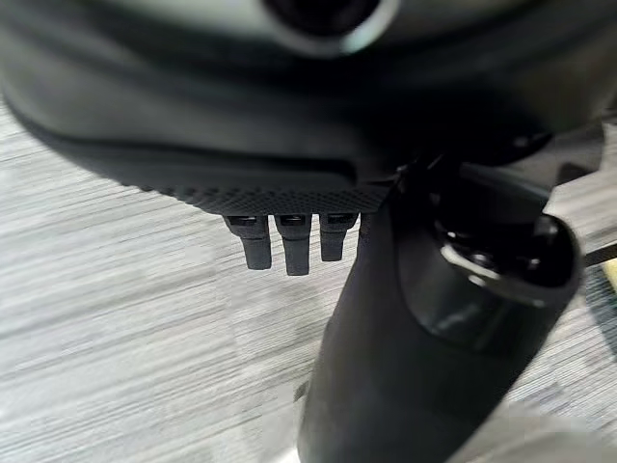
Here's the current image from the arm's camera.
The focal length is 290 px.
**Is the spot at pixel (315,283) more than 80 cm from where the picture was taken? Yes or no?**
No.

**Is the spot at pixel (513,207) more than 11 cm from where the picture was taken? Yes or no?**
No.

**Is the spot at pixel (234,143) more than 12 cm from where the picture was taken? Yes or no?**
No.

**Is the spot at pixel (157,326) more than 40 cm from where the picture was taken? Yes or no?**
Yes.

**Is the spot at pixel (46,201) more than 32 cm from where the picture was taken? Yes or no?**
Yes.

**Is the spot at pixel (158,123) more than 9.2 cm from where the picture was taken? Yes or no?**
No.

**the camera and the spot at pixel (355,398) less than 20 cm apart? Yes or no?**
Yes.

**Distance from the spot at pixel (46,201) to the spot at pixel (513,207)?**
84.0 cm.

